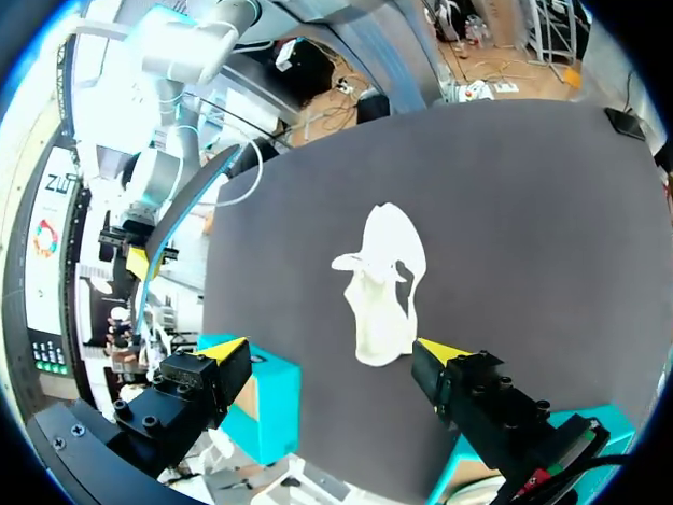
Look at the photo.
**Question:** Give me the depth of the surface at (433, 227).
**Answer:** 15.8 in

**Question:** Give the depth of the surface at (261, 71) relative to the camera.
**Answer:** 55.4 in

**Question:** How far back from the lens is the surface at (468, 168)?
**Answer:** 14.6 in

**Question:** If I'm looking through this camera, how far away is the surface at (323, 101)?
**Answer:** 72.3 in

